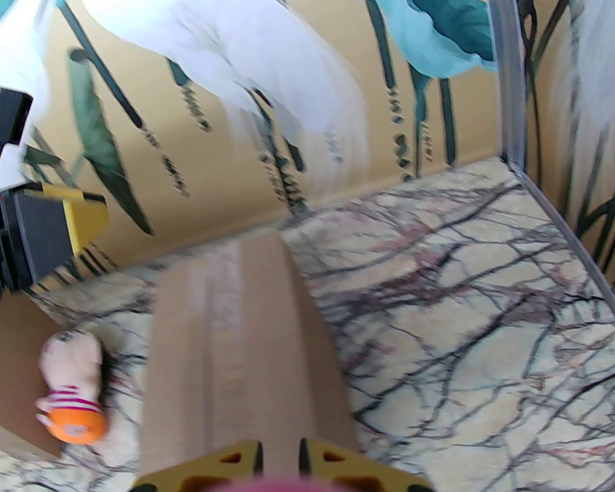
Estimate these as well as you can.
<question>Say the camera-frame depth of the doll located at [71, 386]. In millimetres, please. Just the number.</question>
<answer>388</answer>
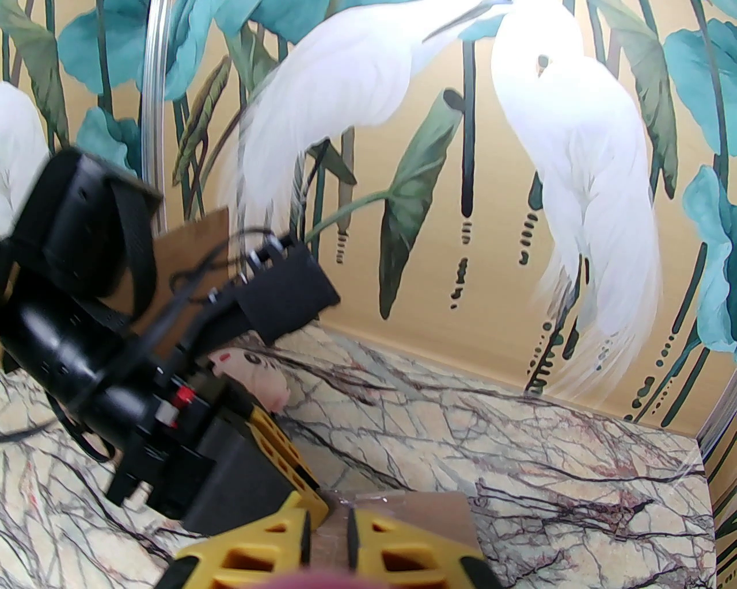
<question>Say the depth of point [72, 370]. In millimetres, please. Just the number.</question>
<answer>148</answer>
